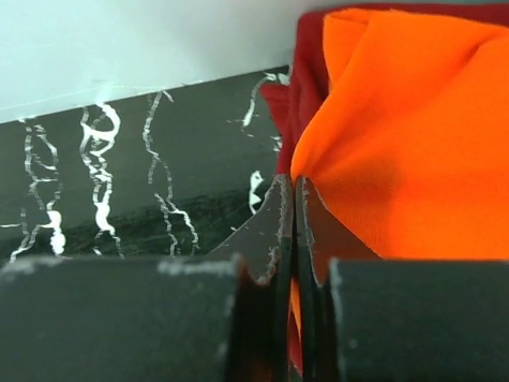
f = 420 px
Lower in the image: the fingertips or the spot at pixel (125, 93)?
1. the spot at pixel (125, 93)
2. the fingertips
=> 2
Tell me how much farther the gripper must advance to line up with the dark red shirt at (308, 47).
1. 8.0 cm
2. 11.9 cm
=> 1
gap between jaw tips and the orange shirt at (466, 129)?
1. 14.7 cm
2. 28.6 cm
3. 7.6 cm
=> 3
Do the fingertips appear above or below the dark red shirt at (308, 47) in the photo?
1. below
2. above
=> 1
